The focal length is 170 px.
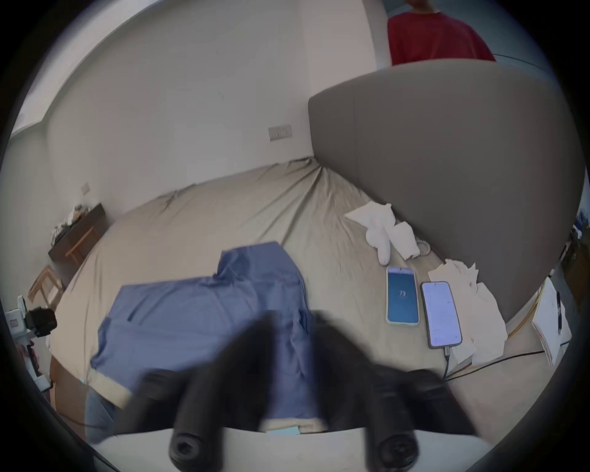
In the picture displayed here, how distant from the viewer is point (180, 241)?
61.7cm

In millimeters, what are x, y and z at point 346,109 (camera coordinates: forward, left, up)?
(604, -222, 550)

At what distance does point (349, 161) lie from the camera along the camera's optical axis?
0.757m

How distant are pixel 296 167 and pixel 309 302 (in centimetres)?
104.3

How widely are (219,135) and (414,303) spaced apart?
1.481 m

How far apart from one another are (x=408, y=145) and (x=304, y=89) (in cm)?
109.8

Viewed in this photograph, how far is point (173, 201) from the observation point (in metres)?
1.055

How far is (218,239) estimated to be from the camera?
0.588m

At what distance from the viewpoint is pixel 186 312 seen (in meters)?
0.356

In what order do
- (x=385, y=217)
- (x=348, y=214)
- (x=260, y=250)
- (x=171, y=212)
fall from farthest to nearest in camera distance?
(x=171, y=212), (x=348, y=214), (x=385, y=217), (x=260, y=250)

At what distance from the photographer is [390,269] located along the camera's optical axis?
1.258 feet

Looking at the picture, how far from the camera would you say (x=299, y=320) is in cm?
28.4

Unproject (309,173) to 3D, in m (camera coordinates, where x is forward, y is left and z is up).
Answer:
(1.020, -0.086, 0.383)

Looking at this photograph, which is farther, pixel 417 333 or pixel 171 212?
pixel 171 212

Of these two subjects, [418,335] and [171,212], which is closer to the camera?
[418,335]

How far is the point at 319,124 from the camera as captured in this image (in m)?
0.962

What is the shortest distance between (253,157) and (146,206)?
1.032m

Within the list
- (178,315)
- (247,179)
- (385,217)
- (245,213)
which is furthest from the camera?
(247,179)

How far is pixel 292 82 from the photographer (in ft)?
3.183

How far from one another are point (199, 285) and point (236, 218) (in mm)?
342

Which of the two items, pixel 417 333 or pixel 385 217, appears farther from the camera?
pixel 385 217

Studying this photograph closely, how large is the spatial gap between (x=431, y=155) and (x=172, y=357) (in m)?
0.755

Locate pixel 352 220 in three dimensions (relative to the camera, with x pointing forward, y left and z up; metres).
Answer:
(0.569, -0.195, 0.055)
